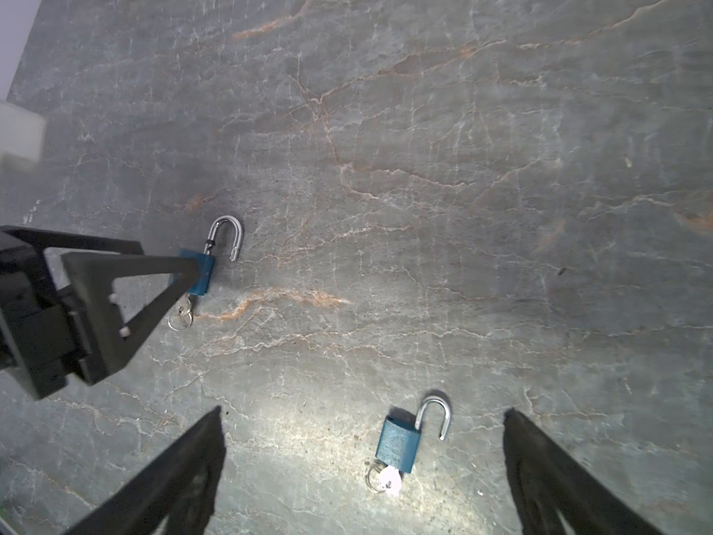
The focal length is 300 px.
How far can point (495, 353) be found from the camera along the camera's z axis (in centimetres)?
19.4

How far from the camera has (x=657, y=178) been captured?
176 millimetres

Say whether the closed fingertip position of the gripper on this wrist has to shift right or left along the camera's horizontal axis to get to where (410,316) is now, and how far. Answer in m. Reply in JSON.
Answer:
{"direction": "right", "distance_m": 0.038}

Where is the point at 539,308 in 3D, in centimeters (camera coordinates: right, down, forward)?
(11.6, 2.4, 18.8)

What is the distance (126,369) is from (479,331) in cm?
32.2

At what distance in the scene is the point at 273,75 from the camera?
0.283 meters

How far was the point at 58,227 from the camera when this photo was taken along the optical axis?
361 mm

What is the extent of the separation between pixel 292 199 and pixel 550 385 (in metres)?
0.225

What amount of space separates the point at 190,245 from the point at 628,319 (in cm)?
34.1

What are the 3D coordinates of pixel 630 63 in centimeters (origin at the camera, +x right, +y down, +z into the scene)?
(17.9, -12.5, 18.7)

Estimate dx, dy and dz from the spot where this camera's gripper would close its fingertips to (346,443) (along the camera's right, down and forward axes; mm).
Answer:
(-8, 70, 122)

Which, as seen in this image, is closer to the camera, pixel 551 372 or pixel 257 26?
pixel 551 372

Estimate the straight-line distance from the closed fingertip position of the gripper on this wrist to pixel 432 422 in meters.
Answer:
0.126

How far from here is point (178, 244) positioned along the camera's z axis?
0.967ft

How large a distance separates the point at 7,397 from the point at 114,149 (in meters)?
0.288

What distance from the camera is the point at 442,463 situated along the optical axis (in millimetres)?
196

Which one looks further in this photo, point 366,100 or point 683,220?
point 366,100

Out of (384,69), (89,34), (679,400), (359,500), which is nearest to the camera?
(679,400)

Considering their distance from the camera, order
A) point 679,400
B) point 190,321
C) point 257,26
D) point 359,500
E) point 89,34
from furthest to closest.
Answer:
point 89,34 > point 257,26 > point 190,321 > point 359,500 > point 679,400

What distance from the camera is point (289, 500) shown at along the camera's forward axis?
8.92 inches

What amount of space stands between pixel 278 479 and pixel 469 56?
13.10 inches

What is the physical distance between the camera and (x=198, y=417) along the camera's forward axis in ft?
0.862

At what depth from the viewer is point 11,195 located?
40.4cm

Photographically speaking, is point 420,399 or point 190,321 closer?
point 420,399

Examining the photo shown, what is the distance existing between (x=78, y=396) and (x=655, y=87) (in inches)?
21.22

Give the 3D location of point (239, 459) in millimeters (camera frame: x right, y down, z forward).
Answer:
(-92, 142, 244)

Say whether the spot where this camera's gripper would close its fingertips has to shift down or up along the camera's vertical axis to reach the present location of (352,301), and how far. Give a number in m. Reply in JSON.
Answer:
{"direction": "up", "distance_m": 0.024}
